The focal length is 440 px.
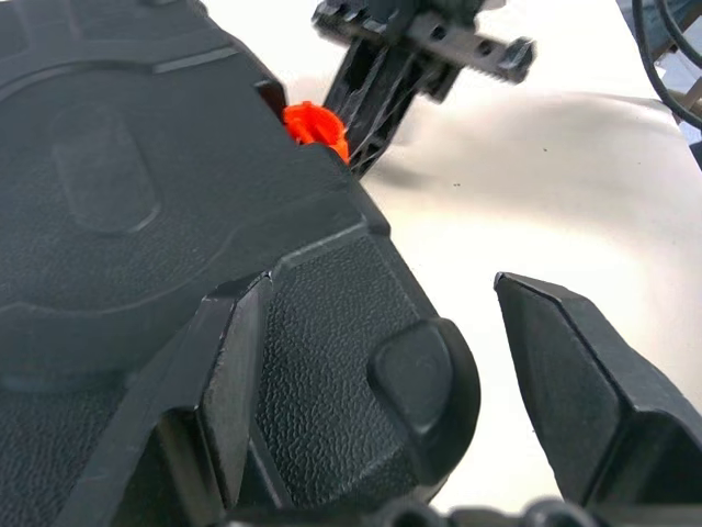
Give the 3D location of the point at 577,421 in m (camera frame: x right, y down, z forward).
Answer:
(0.037, 0.026, 0.070)

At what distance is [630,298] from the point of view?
0.607ft

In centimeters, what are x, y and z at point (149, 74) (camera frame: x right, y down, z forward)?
(-7.7, -7.3, 16.4)

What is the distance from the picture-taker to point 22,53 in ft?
0.532

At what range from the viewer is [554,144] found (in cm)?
23.5

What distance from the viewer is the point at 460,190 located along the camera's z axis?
208 mm

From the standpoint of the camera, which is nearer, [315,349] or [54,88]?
[315,349]

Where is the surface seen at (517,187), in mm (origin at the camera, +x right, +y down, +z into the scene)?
(83, -39, 215)

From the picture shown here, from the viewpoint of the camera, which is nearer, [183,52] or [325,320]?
[325,320]

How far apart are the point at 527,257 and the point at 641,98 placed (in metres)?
0.159

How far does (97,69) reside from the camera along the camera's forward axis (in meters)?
0.162

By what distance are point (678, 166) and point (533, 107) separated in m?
0.084

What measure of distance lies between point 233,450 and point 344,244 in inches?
2.84

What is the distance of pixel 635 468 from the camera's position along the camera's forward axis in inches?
2.48

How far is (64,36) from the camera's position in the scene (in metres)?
0.170

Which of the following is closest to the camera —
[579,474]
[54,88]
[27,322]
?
[579,474]

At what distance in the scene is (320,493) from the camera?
9.7 cm

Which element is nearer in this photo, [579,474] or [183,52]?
[579,474]

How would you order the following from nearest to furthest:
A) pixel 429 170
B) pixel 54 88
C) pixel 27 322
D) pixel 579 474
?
pixel 579 474 < pixel 27 322 < pixel 54 88 < pixel 429 170

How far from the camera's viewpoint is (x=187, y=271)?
0.120 meters

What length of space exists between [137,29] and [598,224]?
224 mm

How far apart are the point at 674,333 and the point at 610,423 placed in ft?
0.486

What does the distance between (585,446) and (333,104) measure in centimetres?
16.8
